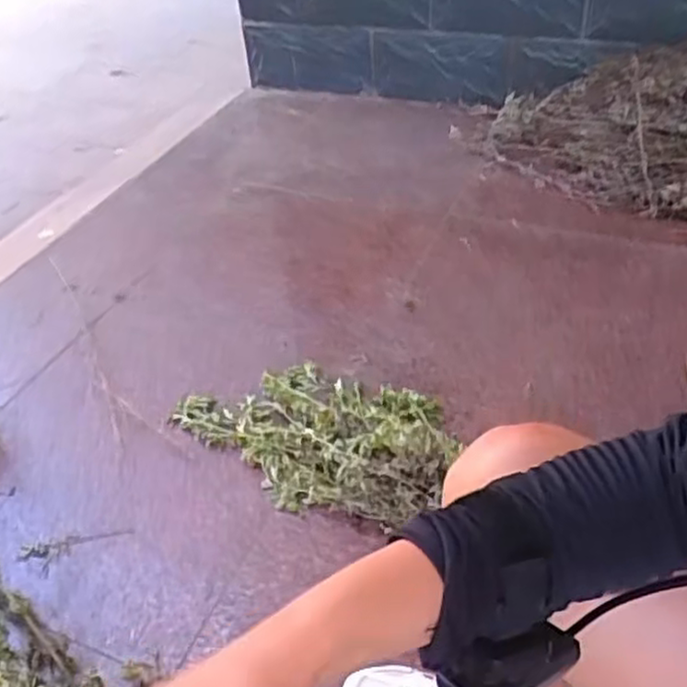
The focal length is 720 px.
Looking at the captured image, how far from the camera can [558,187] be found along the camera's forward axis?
164.5cm

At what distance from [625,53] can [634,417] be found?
991mm

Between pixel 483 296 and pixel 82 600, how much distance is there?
846mm

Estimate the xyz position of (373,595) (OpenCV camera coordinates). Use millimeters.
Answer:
(13, 107, 306)

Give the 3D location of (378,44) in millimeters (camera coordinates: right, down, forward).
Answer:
(96, -830, 2000)

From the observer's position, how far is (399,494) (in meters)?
0.97

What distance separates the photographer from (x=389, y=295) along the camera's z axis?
1.40m

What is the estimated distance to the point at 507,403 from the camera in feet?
3.85

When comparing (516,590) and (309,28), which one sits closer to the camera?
(516,590)

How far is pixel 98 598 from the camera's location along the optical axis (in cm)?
96.7

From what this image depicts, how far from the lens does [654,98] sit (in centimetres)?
162.0

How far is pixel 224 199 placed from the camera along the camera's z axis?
1754mm

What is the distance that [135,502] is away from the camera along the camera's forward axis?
1.08 m

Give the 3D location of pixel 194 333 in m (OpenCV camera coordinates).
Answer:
(-0.282, -0.018, 1.364)

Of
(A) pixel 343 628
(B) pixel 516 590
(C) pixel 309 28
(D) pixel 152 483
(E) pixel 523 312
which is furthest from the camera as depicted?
(C) pixel 309 28

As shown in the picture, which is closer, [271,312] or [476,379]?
[476,379]

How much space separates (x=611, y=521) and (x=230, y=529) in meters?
0.76

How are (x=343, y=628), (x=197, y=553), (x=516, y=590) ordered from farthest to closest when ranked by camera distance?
(x=197, y=553) > (x=516, y=590) > (x=343, y=628)

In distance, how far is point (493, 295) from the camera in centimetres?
136.9

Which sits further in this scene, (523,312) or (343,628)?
(523,312)

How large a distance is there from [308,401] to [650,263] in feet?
2.56

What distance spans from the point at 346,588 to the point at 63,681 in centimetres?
71.8

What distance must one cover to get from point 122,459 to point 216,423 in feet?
0.51
